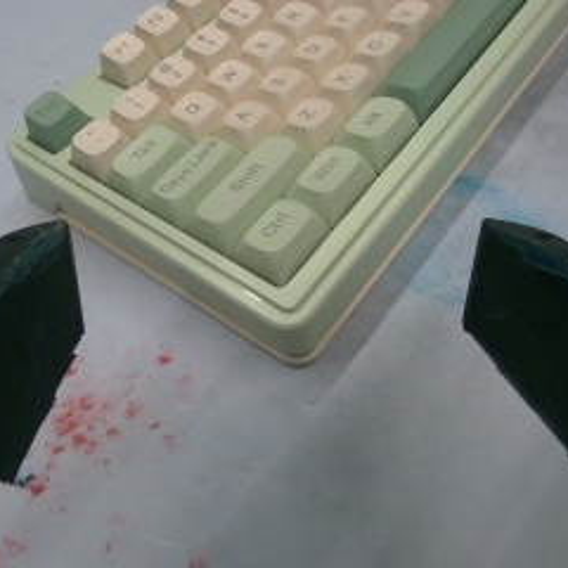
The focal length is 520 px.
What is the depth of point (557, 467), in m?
0.12
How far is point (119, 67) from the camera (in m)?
0.19
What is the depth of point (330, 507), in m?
0.12
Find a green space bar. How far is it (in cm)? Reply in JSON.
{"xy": [427, 74], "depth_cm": 15.8}
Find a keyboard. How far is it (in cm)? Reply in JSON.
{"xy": [256, 147], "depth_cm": 15.6}
